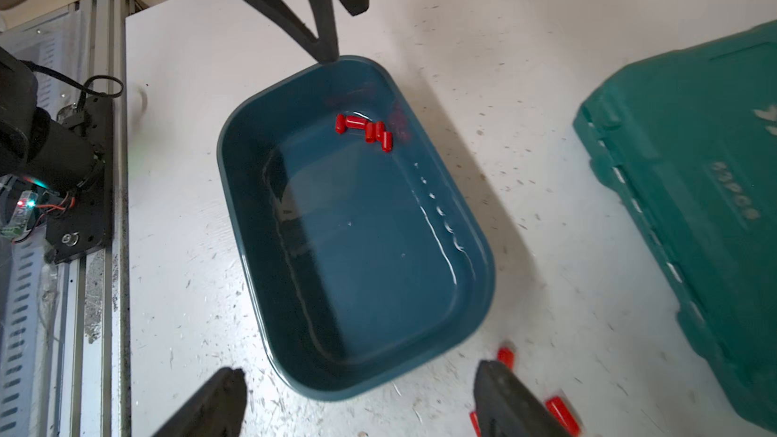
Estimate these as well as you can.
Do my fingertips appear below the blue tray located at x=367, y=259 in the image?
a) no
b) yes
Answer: b) yes
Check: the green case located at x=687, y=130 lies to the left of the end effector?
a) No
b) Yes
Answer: a) No
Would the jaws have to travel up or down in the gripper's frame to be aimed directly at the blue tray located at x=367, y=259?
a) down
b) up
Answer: a) down
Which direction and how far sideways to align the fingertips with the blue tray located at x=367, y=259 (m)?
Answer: 0.011 meters to the right
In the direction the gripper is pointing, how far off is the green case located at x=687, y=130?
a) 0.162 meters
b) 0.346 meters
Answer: a) 0.162 meters
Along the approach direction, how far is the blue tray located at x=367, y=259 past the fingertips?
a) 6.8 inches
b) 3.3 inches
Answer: a) 6.8 inches
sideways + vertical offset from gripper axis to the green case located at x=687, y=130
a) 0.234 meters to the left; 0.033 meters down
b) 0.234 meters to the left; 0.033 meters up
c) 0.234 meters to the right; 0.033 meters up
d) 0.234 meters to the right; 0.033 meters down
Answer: c) 0.234 meters to the right; 0.033 meters up
